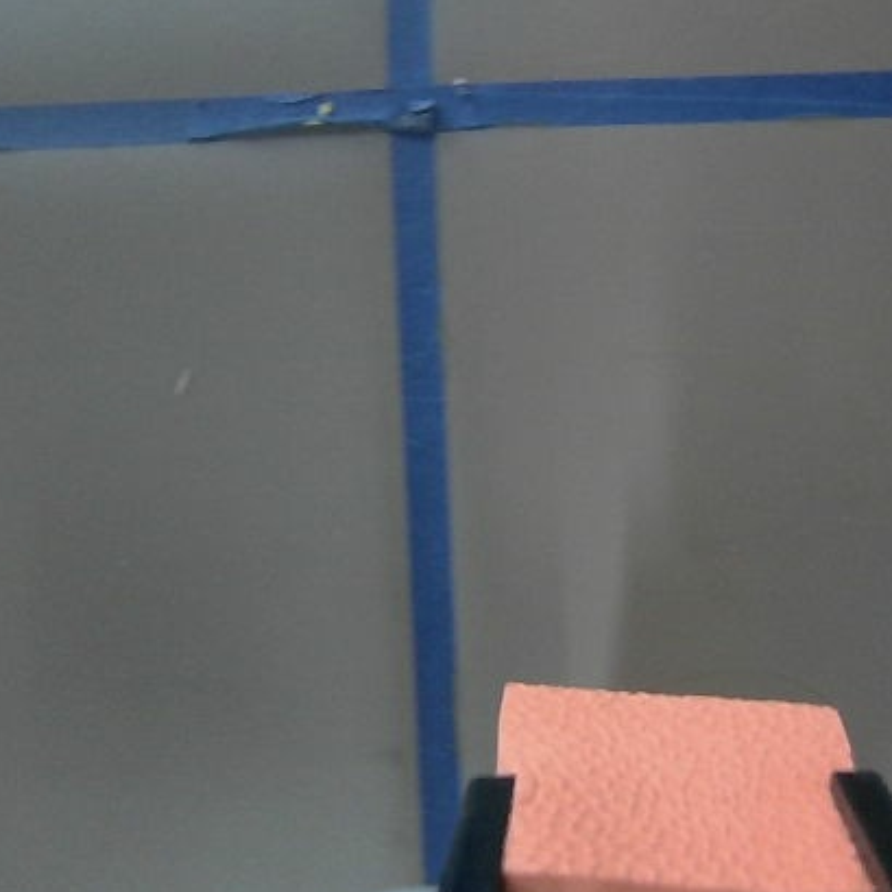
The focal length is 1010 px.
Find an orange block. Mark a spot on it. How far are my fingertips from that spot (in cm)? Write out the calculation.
Where the fingertips would meet: at (672, 829), depth ≈ 16.0 cm
Orange block: at (683, 856), depth ≈ 13.6 cm
Forward = object depth − fingertip depth = 13.6 − 16.0 = -2.4 cm
Right of the fingertips ≈ 0.0 cm
Down from the fingertips ≈ -0.5 cm
Straight-line distance = √(forward² + right² + down²) = √((-2.4)² + 0.0² + (-0.5)²) = 2.5 cm
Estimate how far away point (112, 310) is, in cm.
23.2
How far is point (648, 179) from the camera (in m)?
0.23
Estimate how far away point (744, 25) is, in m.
0.22
